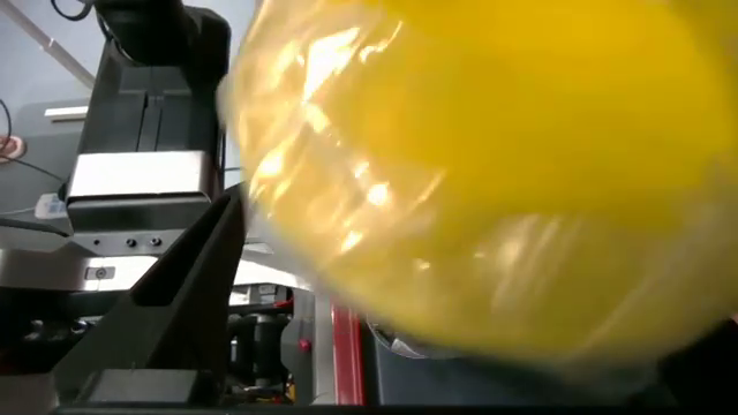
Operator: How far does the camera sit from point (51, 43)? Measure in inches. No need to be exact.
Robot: 46 inches
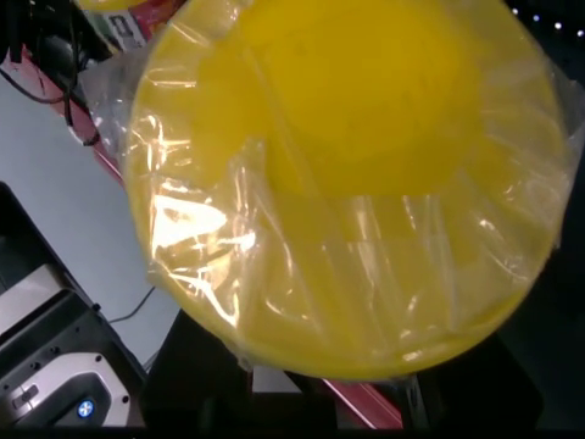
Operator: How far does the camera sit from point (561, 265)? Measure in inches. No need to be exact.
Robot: 12 inches
